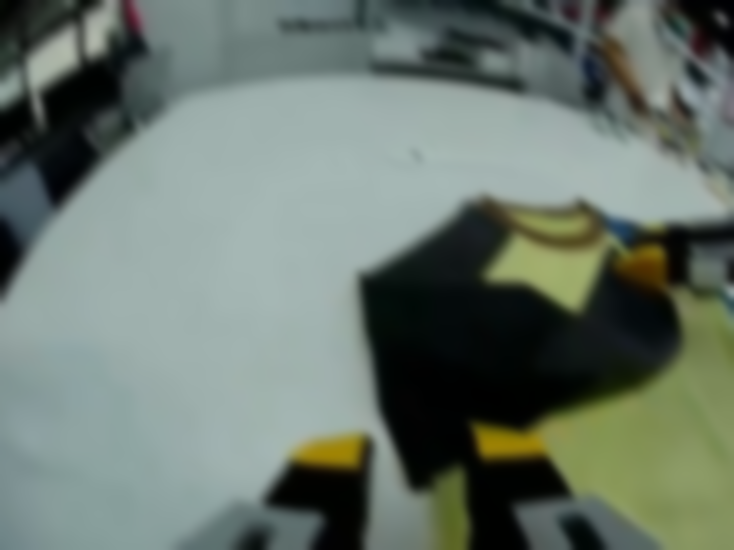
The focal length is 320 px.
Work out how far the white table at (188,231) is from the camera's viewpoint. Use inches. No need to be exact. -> 9
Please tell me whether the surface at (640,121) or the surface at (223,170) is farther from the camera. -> surface at (640,121)
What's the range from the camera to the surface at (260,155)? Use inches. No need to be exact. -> 13
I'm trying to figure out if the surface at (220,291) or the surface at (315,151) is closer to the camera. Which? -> surface at (220,291)
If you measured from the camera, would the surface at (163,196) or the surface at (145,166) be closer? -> surface at (163,196)
